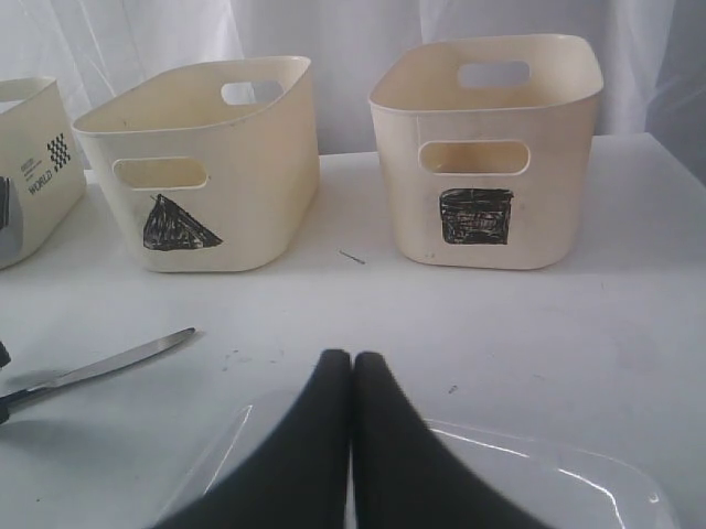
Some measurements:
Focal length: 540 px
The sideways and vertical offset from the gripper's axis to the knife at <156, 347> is 17 centimetres left and 18 centimetres down.
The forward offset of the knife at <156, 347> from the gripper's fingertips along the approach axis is 32 centimetres.
